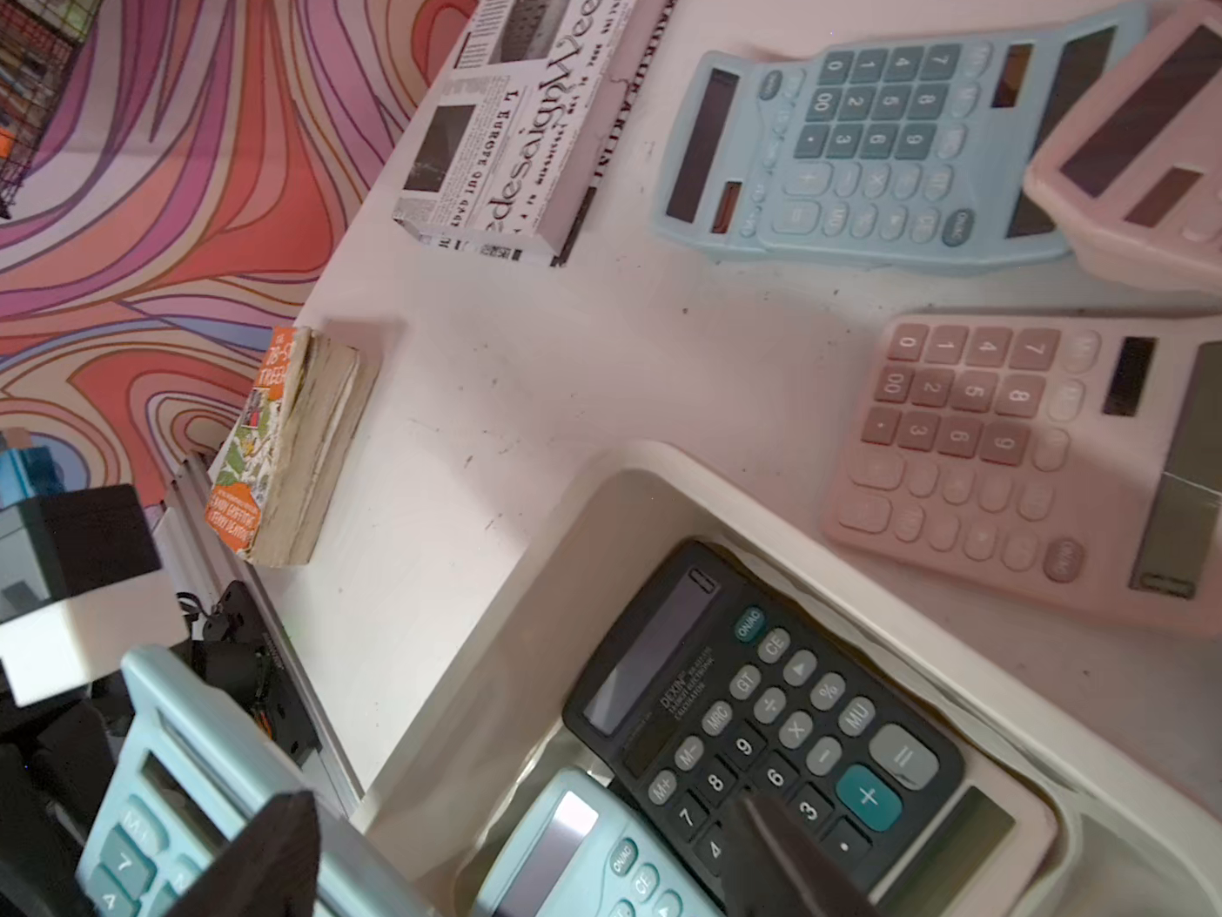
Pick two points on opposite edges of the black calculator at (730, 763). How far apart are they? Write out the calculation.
Actual span ≈ 12.1 cm
Edges: (664, 833), (845, 643)
Span in the image = √((845 − 664)² + (833 − 643)²) = 262 px
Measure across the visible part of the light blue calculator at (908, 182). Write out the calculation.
Actual span ≈ 12.8 cm
Edges: (892, 43), (919, 270)
Span in the image = √((919 − 892)² + (270 − 43)²) = 229 px
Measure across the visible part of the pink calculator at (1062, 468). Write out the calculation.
Actual span ≈ 11.7 cm
Edges: (1029, 596), (1102, 320)
Span in the image = √((1102 − 1029)² + (596 − 320)²) = 285 px
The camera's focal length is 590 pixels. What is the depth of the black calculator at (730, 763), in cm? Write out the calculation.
Depth = focal length × actual span / span in the image = 590 × 12.1 / 262 = 27.2 cm
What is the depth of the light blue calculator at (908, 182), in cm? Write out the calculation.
Depth = focal length × actual span / span in the image = 590 × 12.8 / 229 = 33.0 cm
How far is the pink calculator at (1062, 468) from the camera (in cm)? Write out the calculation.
Depth = focal length × actual span / span in the image = 590 × 11.7 / 285 = 24.2 cm
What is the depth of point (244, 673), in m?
0.523
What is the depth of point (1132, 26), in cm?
26.3
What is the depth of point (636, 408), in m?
0.399
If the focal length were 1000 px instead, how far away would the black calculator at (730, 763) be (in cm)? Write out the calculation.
Depth = focal length × actual span / span in the image = 1000 × 12.1 / 262 = 46.2 cm
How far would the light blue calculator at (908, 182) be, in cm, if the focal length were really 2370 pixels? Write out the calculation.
Depth = focal length × actual span / span in the image = 2370 × 12.8 / 229 = 132.5 cm
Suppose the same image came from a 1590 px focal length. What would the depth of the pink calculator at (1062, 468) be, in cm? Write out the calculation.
Depth = focal length × actual span / span in the image = 1590 × 11.7 / 285 = 65.3 cm
